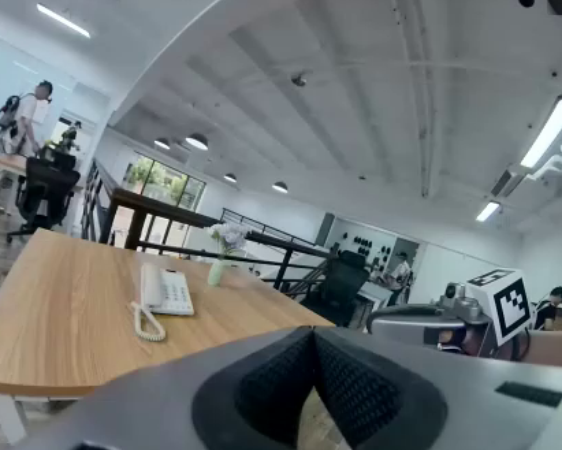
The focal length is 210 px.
depth at the point at 239,346 = 0.08 m
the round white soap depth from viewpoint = round white soap not found
telephone (x, y) = 166,289
the point at 237,115 depth from viewpoint = 4.90 m
